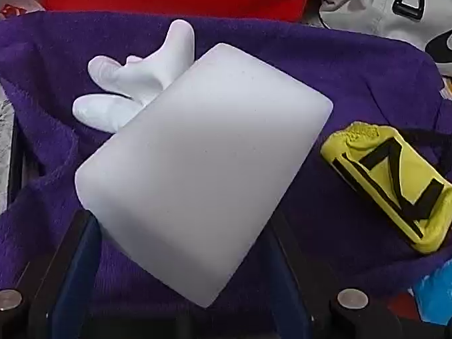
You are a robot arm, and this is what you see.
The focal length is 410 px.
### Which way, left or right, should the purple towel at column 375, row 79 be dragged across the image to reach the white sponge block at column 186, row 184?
Left

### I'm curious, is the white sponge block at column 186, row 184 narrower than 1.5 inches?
No

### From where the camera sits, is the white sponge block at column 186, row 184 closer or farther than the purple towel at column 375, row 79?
Closer

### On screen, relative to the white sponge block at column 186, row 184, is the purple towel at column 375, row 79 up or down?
Up

